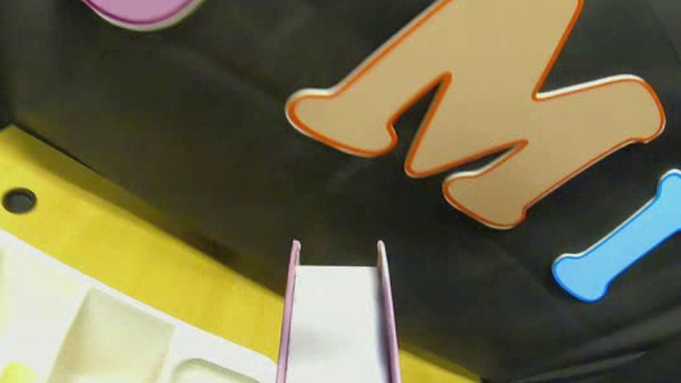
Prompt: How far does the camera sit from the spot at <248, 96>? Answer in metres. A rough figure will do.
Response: 0.40 m

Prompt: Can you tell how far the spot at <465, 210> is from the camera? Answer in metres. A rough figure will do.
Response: 0.48 m

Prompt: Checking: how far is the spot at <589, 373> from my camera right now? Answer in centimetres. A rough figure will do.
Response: 70 cm

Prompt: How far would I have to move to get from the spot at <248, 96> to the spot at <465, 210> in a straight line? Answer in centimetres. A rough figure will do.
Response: 29 cm

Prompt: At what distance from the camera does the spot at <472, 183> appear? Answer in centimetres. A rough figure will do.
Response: 45 cm

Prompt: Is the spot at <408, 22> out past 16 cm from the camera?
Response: Yes

